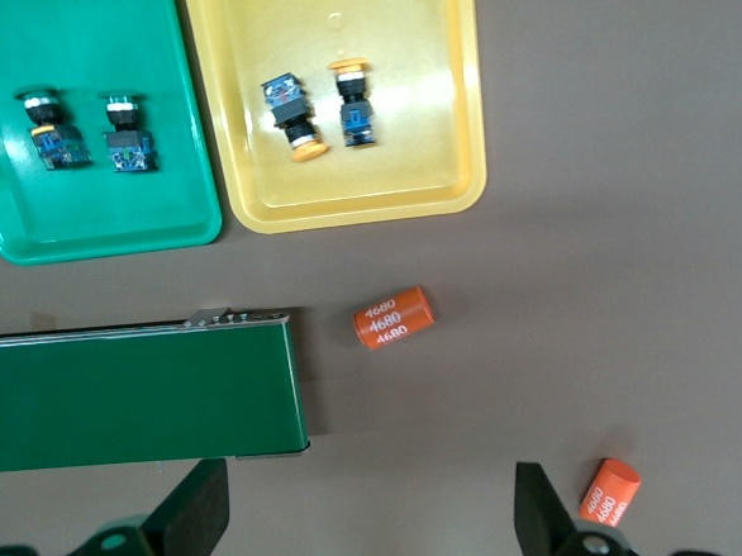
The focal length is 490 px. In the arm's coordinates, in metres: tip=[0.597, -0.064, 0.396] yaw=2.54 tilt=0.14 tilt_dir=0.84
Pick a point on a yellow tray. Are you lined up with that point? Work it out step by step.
Yellow tray: pixel (423, 167)
Spot straight below the gripper: (401, 260)
Error right in the image ≈ 0.025 m
Error up in the image ≈ 0.101 m
Image right, in the arm's axes = (cos(yaw), sin(yaw)) = (cos(2.54), sin(2.54)) = (-0.824, 0.566)
Image up, in the arm's axes = (-sin(yaw), cos(yaw)) = (-0.566, -0.824)
Move = error right × image right + error up × image up = 0.025 × (-0.824, 0.566) + 0.101 × (-0.566, -0.824) = (-0.078, -0.069) m
Goal = tip + move = (0.597, -0.064) + (-0.078, -0.069) = (0.519, -0.133) m
Distance to move = √((-0.078)² + (-0.069)²) = 0.104 m
Lined up (within 0.02 m)? 0.104 ≥ 0.02, so no
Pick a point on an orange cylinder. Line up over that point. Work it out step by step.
Orange cylinder: pixel (400, 315)
Spot straight below the gripper: (401, 260)
Error right in the image ≈ -0.001 m
Error up in the image ≈ -0.054 m
Image right, in the arm's axes = (cos(yaw), sin(yaw)) = (cos(2.54), sin(2.54)) = (-0.824, 0.566)
Image up, in the arm's axes = (-sin(yaw), cos(yaw)) = (-0.566, -0.824)
Move = error right × image right + error up × image up = -0.001 × (-0.824, 0.566) + (-0.054) × (-0.566, -0.824) = (0.031, 0.044) m
Goal = tip + move = (0.597, -0.064) + (0.031, 0.044) = (0.628, -0.020) m
Distance to move = √(0.031² + 0.044²) = 0.054 m
Already lined up (within 0.02 m)? 0.054 ≥ 0.02, so no
